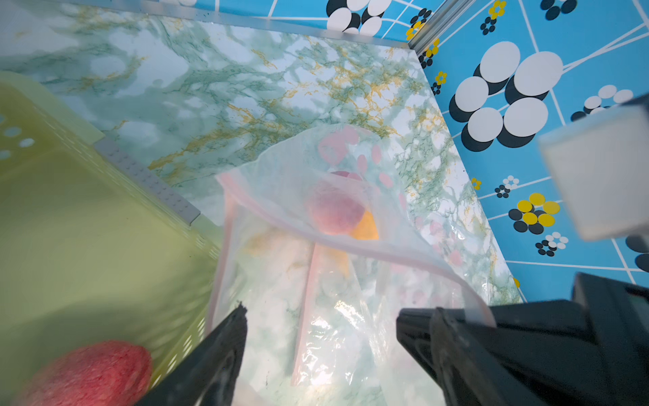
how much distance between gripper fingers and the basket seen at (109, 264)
~22.6 cm
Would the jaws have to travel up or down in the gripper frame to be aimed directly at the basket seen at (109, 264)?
down
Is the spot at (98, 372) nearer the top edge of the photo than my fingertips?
no
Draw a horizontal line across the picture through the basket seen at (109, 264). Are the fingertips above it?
no
